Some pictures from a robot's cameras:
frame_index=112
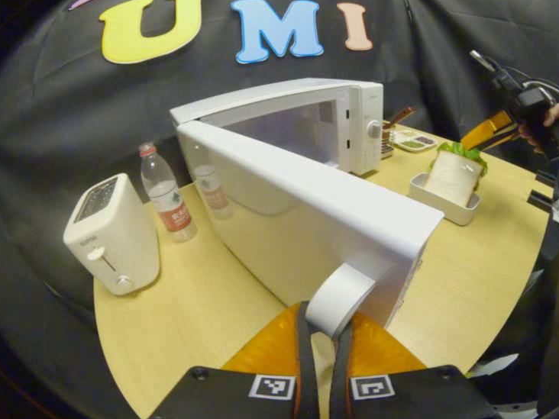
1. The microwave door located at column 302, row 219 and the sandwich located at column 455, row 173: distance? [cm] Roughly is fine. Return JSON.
{"value_cm": 45}
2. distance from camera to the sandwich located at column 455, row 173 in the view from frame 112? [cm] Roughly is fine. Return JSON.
{"value_cm": 41}
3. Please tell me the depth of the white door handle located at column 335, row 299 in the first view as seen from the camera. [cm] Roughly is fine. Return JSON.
{"value_cm": 11}
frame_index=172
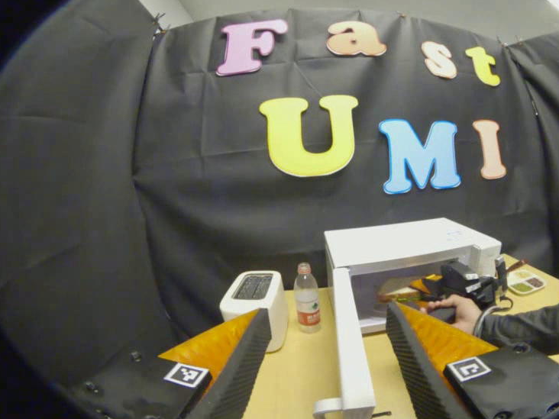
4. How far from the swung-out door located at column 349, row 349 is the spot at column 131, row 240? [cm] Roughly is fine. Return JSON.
{"value_cm": 79}
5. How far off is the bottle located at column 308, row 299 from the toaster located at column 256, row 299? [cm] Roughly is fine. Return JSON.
{"value_cm": 14}
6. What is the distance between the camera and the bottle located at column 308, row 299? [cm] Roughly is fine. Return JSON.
{"value_cm": 59}
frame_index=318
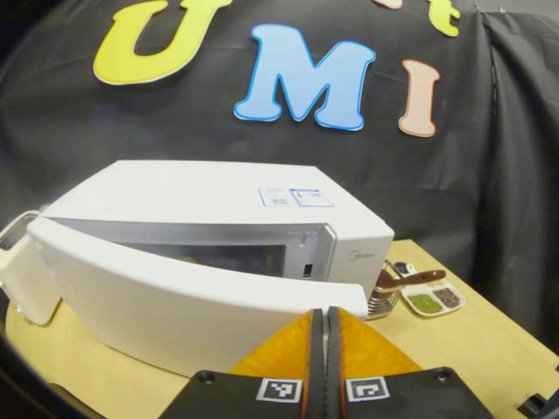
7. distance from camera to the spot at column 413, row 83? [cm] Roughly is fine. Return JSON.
{"value_cm": 59}
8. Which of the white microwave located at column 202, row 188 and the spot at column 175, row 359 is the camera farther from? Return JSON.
{"value": "white microwave located at column 202, row 188"}
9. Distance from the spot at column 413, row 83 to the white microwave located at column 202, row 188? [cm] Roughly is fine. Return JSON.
{"value_cm": 72}
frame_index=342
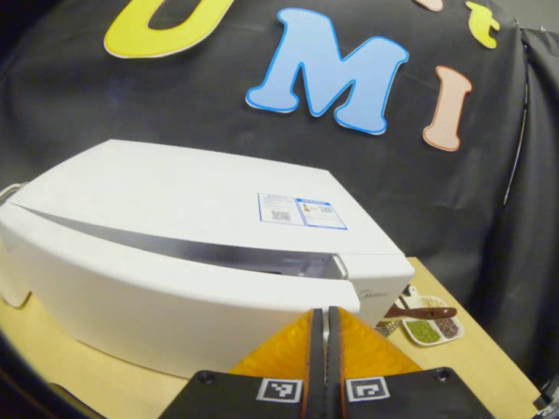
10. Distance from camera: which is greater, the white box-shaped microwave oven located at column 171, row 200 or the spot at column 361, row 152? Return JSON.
{"value": "spot at column 361, row 152"}
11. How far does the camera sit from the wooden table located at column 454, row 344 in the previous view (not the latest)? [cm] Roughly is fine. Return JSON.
{"value_cm": 33}
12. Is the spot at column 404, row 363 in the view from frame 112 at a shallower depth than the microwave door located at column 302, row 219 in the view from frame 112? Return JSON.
{"value": true}
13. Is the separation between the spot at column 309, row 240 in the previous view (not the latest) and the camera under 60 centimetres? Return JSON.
{"value": true}
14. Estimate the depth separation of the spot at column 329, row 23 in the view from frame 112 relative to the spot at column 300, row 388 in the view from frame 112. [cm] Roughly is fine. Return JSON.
{"value_cm": 62}
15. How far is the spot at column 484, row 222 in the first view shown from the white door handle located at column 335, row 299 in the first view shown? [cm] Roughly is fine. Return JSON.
{"value_cm": 51}
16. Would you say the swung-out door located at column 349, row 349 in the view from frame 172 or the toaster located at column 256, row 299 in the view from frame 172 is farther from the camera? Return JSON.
{"value": "toaster"}
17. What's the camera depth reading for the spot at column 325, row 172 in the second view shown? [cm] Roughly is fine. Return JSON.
{"value_cm": 82}
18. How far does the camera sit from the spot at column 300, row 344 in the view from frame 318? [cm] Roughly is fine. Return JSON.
{"value_cm": 10}
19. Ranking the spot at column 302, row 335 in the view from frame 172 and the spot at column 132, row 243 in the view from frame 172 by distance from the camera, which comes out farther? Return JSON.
{"value": "spot at column 132, row 243 in the view from frame 172"}
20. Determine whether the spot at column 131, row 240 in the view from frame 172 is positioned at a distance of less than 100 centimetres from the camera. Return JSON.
{"value": true}
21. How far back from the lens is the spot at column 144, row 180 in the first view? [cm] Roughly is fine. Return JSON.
{"value_cm": 42}
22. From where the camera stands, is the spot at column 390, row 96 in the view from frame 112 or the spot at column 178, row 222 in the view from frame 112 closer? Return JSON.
{"value": "spot at column 178, row 222 in the view from frame 112"}
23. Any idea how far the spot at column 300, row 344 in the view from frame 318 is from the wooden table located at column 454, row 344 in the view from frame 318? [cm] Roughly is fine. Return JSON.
{"value_cm": 47}
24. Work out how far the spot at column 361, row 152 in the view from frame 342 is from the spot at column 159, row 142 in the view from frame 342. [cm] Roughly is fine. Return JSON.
{"value_cm": 49}
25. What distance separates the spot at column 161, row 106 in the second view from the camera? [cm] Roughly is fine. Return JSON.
{"value_cm": 79}
